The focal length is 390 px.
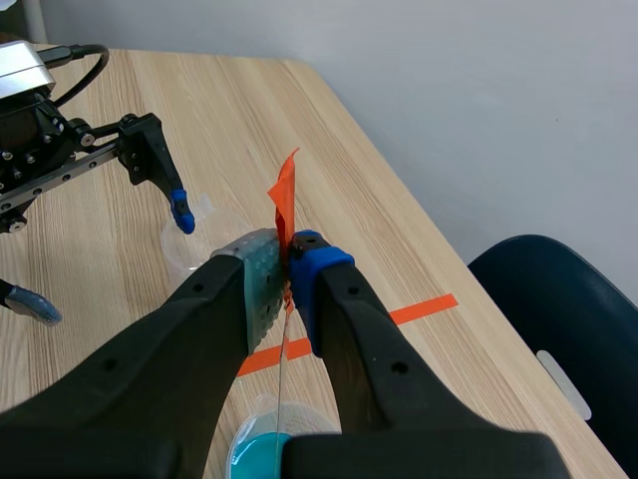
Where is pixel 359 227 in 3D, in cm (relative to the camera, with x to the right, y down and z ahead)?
(5.3, -1.6, 60.1)

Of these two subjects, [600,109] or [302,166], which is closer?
[302,166]

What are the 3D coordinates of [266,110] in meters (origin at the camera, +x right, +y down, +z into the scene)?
(-0.110, -0.240, 0.736)

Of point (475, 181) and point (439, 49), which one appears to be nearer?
point (439, 49)

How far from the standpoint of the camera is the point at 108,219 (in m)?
0.483

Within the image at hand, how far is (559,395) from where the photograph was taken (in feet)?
1.651

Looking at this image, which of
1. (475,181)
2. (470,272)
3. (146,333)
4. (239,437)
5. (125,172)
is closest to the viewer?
(146,333)

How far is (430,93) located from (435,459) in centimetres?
96.6

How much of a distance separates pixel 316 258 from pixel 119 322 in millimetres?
375

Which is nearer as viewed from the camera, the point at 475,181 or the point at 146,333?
the point at 146,333

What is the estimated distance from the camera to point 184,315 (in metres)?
0.077

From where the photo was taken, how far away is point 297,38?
0.877 meters

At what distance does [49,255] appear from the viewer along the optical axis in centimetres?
42.9

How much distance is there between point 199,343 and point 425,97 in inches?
37.11

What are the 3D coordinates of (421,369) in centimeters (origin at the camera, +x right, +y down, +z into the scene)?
(1.6, 2.2, 6.6)

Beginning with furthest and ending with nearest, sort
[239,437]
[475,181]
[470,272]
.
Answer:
[475,181] > [470,272] > [239,437]

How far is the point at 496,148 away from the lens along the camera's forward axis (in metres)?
0.964

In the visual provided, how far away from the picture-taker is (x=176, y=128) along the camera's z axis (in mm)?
632

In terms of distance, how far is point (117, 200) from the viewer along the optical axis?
1.657 feet

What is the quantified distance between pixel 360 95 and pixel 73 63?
59.1 centimetres

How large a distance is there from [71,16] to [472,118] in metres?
0.993

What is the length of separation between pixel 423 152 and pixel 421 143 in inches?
1.03

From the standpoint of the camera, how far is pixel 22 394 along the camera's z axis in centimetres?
33.9
